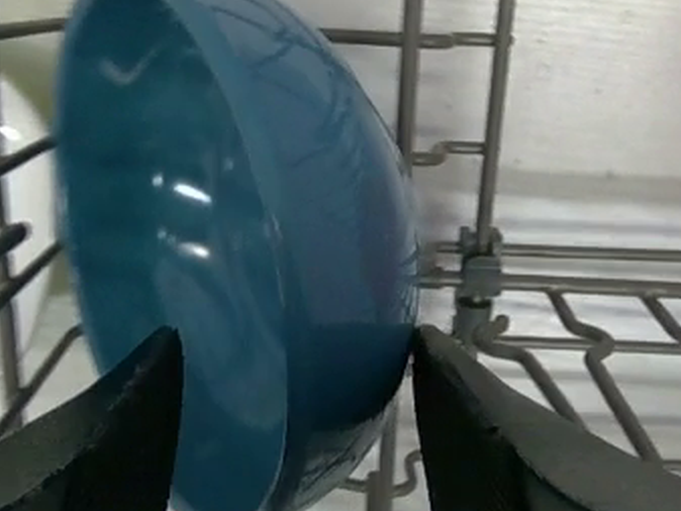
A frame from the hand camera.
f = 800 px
Q: Exercise: find the lateral displacement from the fingertips to the rack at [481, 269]. Measure in cm.
A: Right: 5.1 cm.
Q: 4 cm forward along the gripper axis — would that still leave it short of the rack?
A: Yes.
Q: The blue bowl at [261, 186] within 9 cm of the fingers' ends?
A: Yes.
